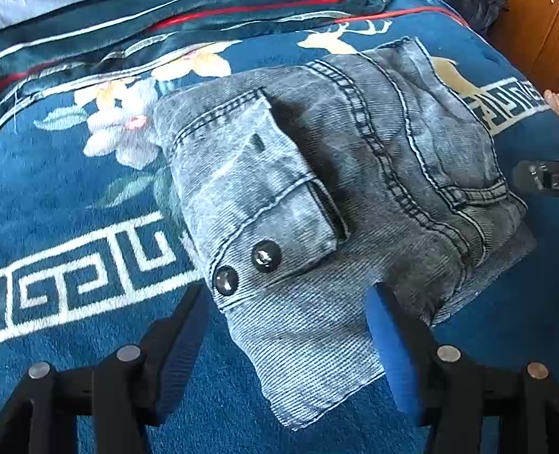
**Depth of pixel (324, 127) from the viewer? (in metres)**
~0.162 metres

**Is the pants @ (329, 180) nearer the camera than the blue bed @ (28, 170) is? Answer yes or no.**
Yes

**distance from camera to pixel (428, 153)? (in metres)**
~0.170 metres

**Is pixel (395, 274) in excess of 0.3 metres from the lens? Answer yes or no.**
No

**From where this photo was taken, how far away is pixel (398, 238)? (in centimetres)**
~14.3 centimetres

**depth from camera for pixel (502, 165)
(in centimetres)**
~25.1 centimetres

